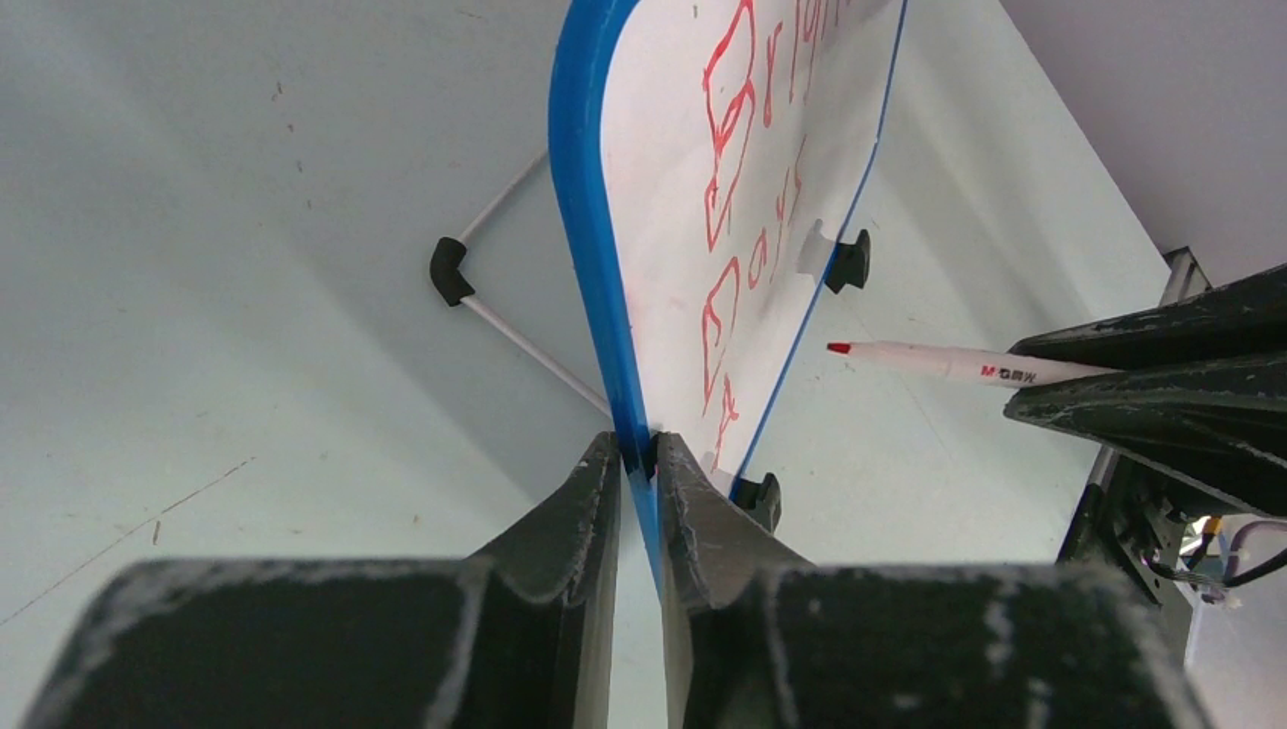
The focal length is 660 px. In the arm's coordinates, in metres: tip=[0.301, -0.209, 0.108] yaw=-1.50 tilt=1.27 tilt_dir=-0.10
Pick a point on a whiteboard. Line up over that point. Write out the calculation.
Whiteboard: pixel (717, 94)
Spot straight below the gripper: (500, 509)
Offset right in the image ≈ -0.009 m (measured parallel to the ground, though from here the point appears right of the landing spot)
Offset up in the image ≈ 0.060 m
Image right, in the arm's axes = (cos(yaw), sin(yaw)) = (cos(-1.50), sin(-1.50)) = (0.071, -0.997)
Image up, in the arm's axes = (-sin(yaw), cos(yaw)) = (0.997, 0.071)
Move = offset right * image right + offset up * image up = -0.009 * (0.071, -0.997) + 0.060 * (0.997, 0.071) = (0.059, 0.013) m
Target = tip + move = (0.301, -0.209) + (0.059, 0.013) = (0.360, -0.196) m
Distance to move = sqrt(0.059^2 + 0.013^2) = 0.060 m
Lined up already (within 0.02 m)? 0.060 >= 0.02, so no
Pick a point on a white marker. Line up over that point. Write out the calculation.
White marker: pixel (972, 365)
Spot straight below the gripper: (500, 509)
Offset right in the image ≈ 0.105 m
Offset up in the image ≈ 0.034 m
Image right, in the arm's axes = (cos(yaw), sin(yaw)) = (cos(-1.50), sin(-1.50)) = (0.071, -0.997)
Image up, in the arm's axes = (-sin(yaw), cos(yaw)) = (0.997, 0.071)
Move = offset right * image right + offset up * image up = 0.105 * (0.071, -0.997) + 0.034 * (0.997, 0.071) = (0.041, -0.102) m
Target = tip + move = (0.301, -0.209) + (0.041, -0.102) = (0.342, -0.311) m
Distance to move = sqrt(0.041^2 + (-0.102)^2) = 0.110 m
Lined up already (within 0.02 m)? 0.110 >= 0.02, so no
